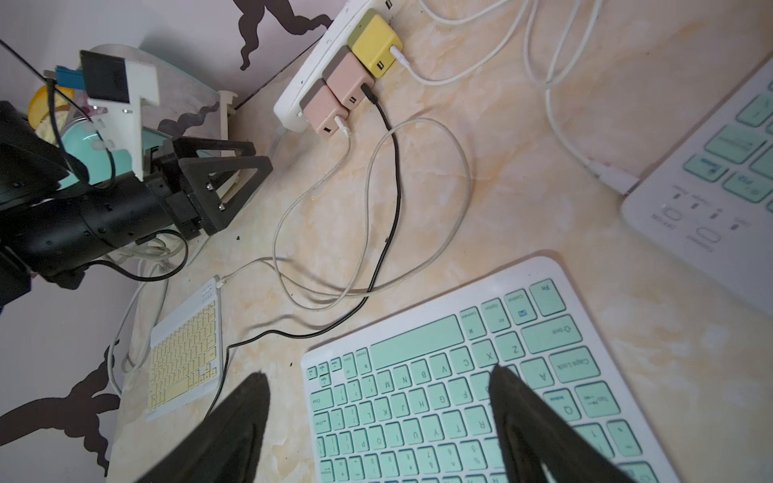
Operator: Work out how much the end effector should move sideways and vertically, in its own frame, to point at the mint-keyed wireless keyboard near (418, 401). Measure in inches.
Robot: 1.2 inches right; 4.5 inches down
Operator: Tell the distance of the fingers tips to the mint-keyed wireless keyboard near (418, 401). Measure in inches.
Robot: 5.4 inches
